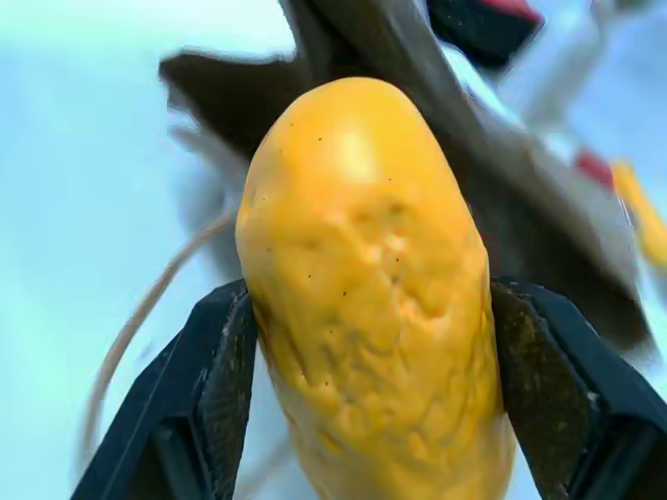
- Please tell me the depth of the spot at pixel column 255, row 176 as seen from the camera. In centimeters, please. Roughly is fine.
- Roughly 8 cm
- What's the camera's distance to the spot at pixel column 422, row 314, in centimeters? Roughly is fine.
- Roughly 7 cm
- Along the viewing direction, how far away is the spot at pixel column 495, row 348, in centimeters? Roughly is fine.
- Roughly 8 cm
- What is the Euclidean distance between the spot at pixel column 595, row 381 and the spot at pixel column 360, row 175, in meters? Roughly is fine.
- Roughly 0.05 m
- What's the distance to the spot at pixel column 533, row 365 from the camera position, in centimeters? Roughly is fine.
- Roughly 7 cm
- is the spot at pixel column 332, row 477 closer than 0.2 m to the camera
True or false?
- True
